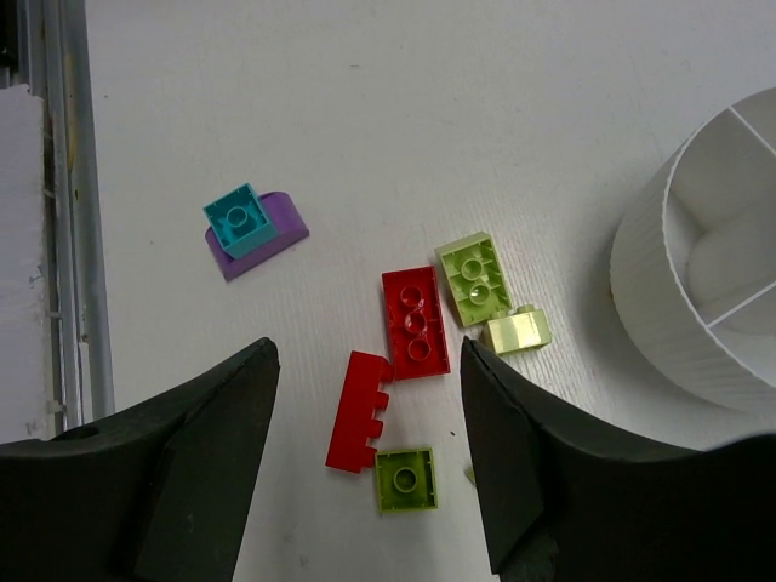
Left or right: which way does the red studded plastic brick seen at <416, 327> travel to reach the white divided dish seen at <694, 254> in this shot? Right
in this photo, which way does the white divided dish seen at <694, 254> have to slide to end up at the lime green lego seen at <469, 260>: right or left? Left
